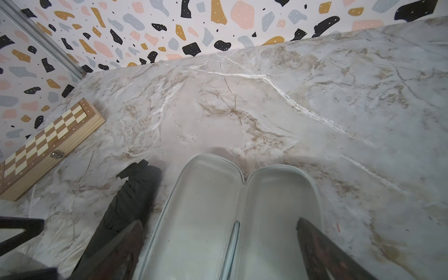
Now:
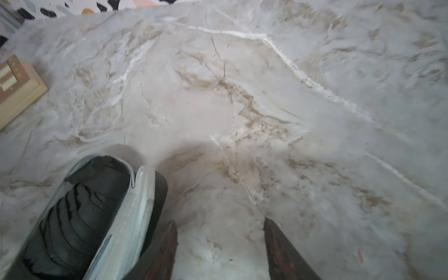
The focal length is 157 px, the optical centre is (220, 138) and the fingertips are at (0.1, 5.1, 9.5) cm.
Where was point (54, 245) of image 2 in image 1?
[125, 214]
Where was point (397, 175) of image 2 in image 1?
[364, 169]
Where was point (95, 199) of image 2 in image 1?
[145, 184]
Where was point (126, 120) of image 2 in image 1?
[163, 140]
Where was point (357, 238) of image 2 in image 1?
[335, 215]
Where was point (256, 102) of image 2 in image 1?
[258, 123]
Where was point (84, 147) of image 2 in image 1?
[132, 160]
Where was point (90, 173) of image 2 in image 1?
[136, 169]
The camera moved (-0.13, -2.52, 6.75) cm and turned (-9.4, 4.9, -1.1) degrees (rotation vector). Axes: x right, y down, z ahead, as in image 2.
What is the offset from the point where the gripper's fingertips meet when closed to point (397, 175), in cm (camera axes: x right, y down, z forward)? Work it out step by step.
Same point in image 1: (364, 169)
Lens distortion: small
With the camera's turn undone = (364, 169) rotated by (9.4, -4.9, 1.1) degrees = (338, 144)
Parallax in x = 338 - 397 = -59 px
Pixels from centre = 338 - 220 = 118 px
Depth = (focal length * move right - pixels from centre * move ahead) / parallax = (157 * (-0.13) - 118 * 6.75) / (-59) = (-20.41 - 796.5) / (-59) = -816.91 / (-59) = 13.8 cm
Right of the camera: about 15.6 cm
Down from the camera: about 3.0 cm
From the fingertips = (right, down, depth) - fingertips = (15.6, 3.0, 13.8) - (0.1, 5.1, 9.5) = (15.5, -2.1, 4.3) cm
Would closing now pinch that exact spot? no
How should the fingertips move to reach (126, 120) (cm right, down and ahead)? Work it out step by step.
Same point in image 1: (163, 140)
Lens distortion: small
With the camera's turn undone = (163, 140) rotated by (9.4, -4.9, 1.1) degrees = (147, 112)
Parallax in x = 147 - 126 = 21 px
Pixels from centre = 147 - 220 = -73 px
Depth = (focal length * move right - pixels from centre * move ahead) / parallax = (157 * (-0.13) - (-73) * 6.75) / 21 = (-20.41 - (-492.75)) / 21 = 472.34 / 21 = 22.5 cm
Right of the camera: about -13.5 cm
Down from the camera: about -2.4 cm
From the fingertips = (right, down, depth) - fingertips = (-13.5, -2.4, 22.5) - (0.1, 5.1, 9.5) = (-13.6, -7.5, 13.0) cm
Would closing now pinch that exact spot? no
